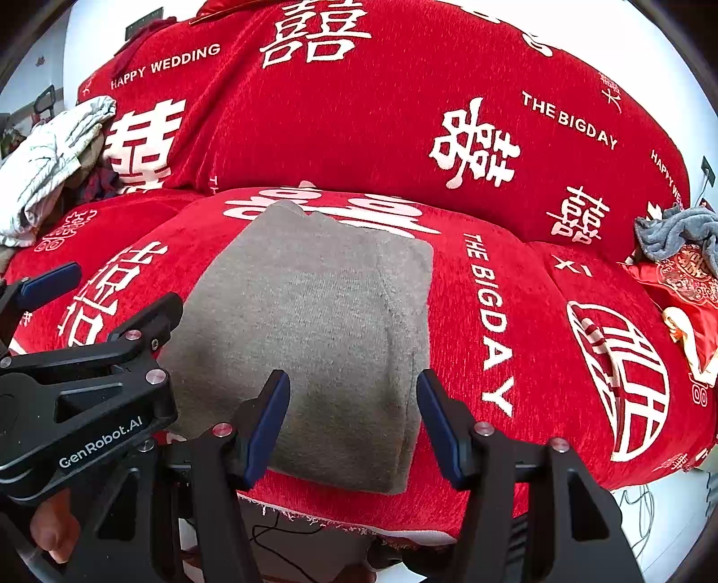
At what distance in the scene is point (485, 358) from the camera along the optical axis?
24.0cm

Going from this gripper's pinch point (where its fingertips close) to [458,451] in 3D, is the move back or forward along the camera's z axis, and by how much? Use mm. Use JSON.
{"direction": "back", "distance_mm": 59}

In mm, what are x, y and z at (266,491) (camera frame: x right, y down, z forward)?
(-80, 175, 209)

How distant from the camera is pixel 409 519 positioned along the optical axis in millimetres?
193

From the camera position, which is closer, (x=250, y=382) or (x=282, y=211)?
(x=250, y=382)

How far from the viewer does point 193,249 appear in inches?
12.93

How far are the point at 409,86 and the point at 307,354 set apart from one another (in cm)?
54.3

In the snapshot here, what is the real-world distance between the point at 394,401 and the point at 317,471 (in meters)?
0.07

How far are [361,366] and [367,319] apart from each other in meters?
0.04

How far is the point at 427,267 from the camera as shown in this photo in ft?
0.86

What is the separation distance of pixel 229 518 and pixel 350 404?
12.7 cm

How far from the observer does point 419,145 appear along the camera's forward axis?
464 mm

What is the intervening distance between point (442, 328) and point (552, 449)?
7.95 inches

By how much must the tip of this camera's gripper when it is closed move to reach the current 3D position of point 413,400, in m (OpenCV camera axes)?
(0.040, 0.026, 0.043)

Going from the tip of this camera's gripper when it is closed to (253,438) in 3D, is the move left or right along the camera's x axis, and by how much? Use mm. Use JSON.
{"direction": "left", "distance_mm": 32}

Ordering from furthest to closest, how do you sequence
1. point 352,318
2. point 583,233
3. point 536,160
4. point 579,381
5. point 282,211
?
point 583,233 > point 536,160 > point 282,211 > point 579,381 > point 352,318

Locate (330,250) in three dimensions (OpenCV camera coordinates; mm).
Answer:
(-20, -54, 263)

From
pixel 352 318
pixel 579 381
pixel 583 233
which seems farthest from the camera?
pixel 583 233

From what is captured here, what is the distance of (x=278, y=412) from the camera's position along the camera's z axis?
99 mm

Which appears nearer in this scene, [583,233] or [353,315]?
[353,315]

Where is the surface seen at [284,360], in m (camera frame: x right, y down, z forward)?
(-0.045, 0.036, 0.178)

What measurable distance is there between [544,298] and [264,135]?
606mm

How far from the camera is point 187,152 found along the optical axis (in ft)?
1.74

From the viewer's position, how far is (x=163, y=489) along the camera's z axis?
5.3 cm

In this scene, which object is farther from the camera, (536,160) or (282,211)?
(536,160)

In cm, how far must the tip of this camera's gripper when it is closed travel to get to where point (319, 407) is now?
5.1

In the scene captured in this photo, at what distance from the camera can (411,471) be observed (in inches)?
7.34
